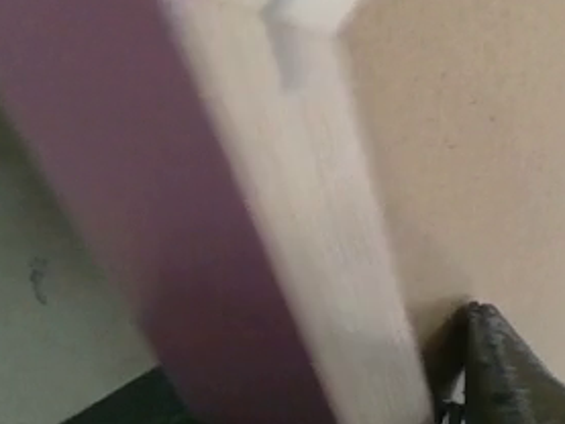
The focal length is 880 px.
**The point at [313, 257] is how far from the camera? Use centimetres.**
About 8.6 cm.

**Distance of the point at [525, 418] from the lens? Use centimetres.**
About 9.0 cm.

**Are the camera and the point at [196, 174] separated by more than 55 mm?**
Yes.

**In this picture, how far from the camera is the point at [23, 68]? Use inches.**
About 3.0 in.

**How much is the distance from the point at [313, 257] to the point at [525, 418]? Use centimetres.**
About 2.9 cm.

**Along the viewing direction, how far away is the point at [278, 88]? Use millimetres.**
About 77 mm.

